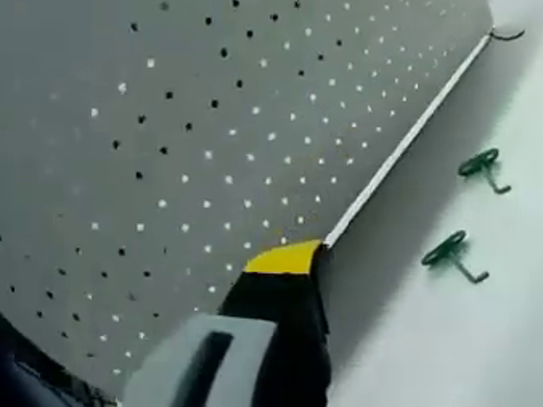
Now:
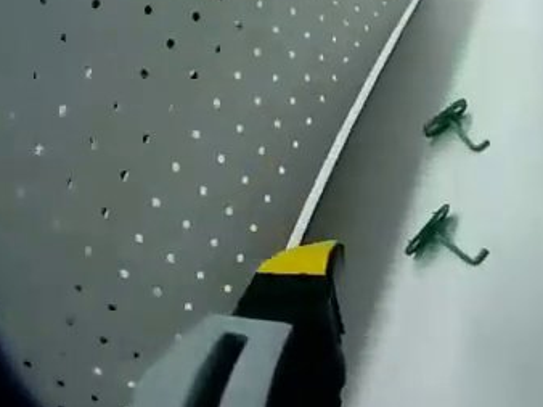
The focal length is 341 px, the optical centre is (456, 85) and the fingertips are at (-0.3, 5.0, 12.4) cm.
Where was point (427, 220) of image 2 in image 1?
[444, 239]
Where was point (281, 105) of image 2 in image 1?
[326, 144]
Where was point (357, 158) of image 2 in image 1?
[392, 189]
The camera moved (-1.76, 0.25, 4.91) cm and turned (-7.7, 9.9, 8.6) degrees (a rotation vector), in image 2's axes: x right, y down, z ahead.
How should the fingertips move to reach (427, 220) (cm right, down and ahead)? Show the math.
In image 1: (444, 239)
Lens distortion: too large to triangulate
Depth ≈ 23.1 cm
Right of the camera ≈ -2.1 cm
Down from the camera ≈ 9.7 cm
Offset = (right, down, depth) - fingertips = (-2.1, 9.7, 23.1) - (-0.3, 5.0, 12.4) = (-1.8, 4.7, 10.7) cm
Would the fingertips close on that exact spot? no
